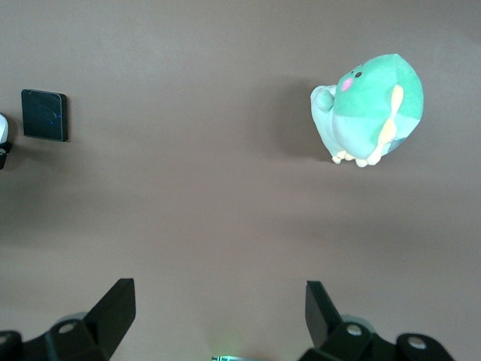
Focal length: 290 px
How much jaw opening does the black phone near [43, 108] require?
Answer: Approximately 0.077 metres
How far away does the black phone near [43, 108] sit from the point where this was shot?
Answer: Approximately 0.509 metres
